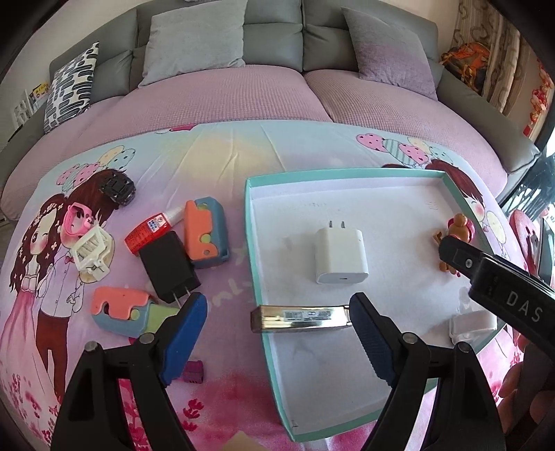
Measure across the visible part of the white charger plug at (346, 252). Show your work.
Real size ≈ 4.2 cm
Opposite edges: (315, 252), (365, 252)
Size in the image = 365 − 315 = 50 px
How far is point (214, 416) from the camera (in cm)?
11.7
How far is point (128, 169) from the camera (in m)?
0.251
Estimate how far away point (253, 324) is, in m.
0.125
